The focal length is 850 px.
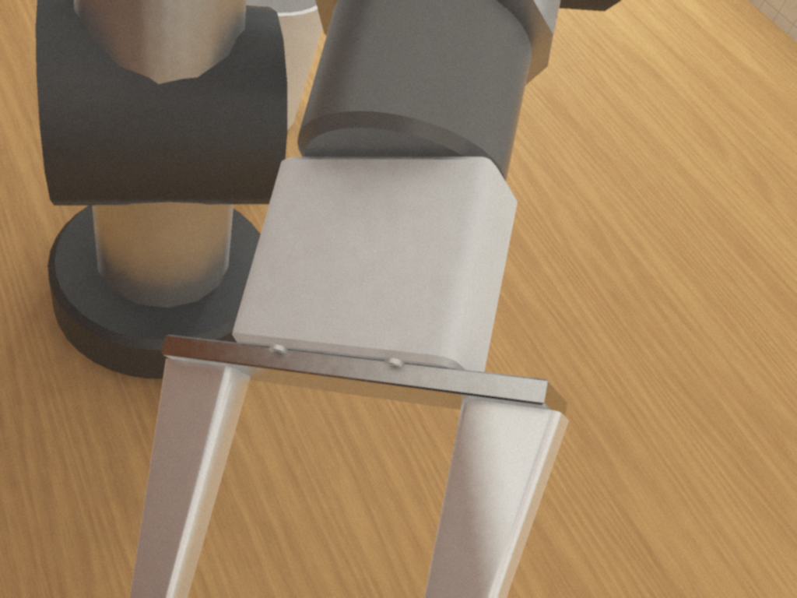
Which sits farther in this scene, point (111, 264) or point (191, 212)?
point (111, 264)

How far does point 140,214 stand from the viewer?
0.402 meters

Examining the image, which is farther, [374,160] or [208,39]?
[208,39]

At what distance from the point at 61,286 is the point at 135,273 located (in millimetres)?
48

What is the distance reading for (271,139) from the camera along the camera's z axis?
37.1 cm

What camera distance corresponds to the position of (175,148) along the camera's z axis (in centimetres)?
36.2

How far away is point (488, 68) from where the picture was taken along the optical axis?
0.222 m

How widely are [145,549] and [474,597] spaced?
9.1 centimetres

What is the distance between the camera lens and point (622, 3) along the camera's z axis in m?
0.853

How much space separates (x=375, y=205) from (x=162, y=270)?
0.240 metres

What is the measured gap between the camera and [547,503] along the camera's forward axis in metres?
0.468

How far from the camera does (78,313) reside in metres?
0.442

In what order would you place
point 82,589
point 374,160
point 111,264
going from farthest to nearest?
1. point 111,264
2. point 82,589
3. point 374,160

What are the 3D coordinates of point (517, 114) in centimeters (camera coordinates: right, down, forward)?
(3.3, -5.1, 23.6)

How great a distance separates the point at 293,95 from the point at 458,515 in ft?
1.477

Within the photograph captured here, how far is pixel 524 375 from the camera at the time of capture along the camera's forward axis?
1.713 feet

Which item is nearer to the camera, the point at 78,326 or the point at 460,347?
the point at 460,347

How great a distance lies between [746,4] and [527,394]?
34.13 inches

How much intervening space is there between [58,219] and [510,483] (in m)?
0.419

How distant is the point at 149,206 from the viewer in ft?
1.305

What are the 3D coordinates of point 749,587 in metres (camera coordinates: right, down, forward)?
(0.192, 0.157, 0.461)

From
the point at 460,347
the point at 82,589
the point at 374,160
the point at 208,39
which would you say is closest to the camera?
the point at 460,347

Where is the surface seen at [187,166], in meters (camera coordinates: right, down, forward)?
(-0.092, -0.058, 0.368)
